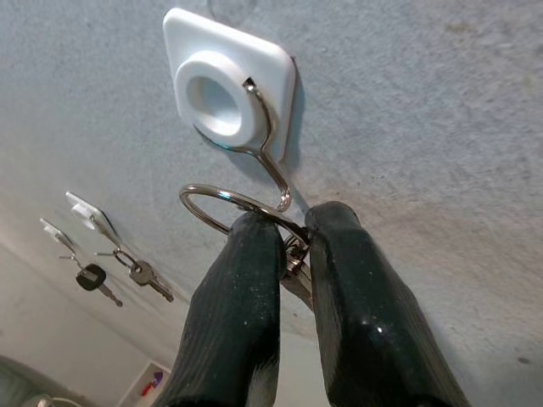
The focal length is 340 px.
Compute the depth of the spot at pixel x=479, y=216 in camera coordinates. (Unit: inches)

3.7

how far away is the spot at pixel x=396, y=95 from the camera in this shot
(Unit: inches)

3.2

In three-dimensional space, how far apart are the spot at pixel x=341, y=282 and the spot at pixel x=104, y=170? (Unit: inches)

7.7

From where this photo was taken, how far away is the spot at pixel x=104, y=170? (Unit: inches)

8.5

